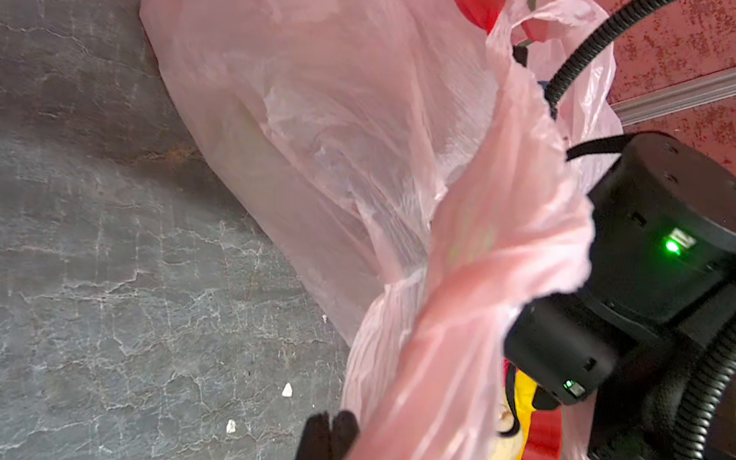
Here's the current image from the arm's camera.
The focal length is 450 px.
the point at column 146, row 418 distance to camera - 0.249m
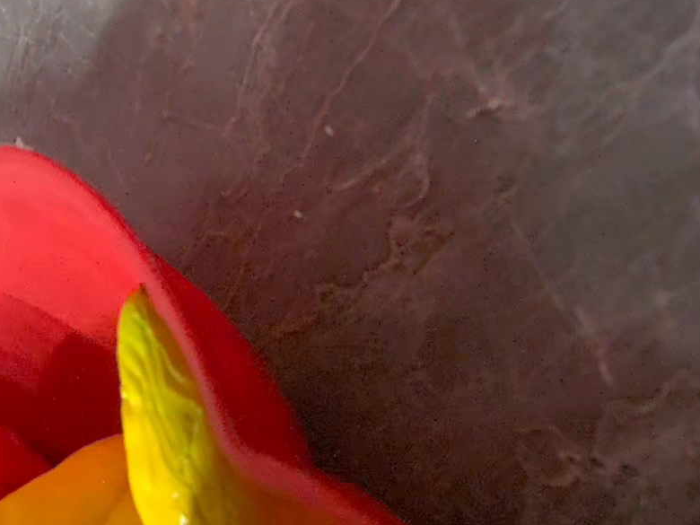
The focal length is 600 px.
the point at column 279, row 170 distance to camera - 0.129m
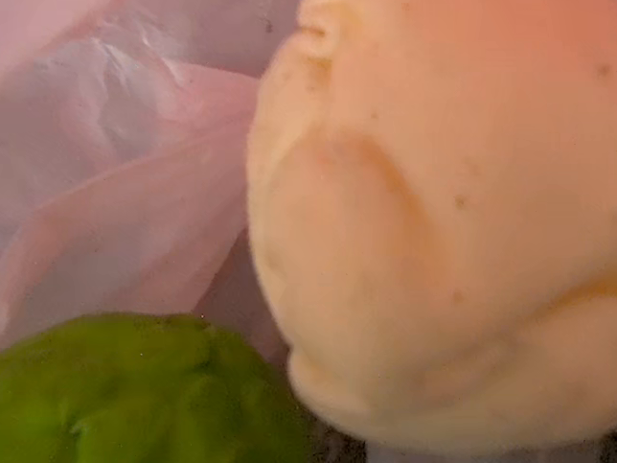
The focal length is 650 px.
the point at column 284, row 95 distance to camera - 0.083m
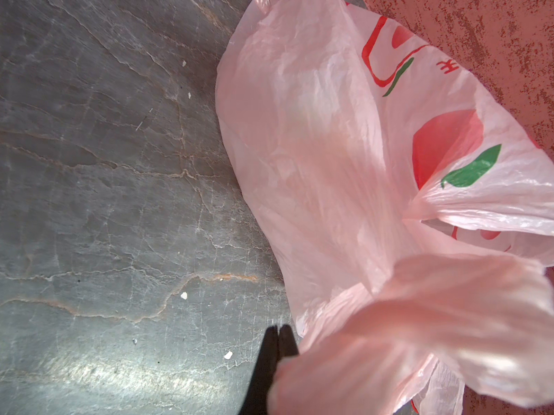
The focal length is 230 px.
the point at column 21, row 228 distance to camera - 0.161m
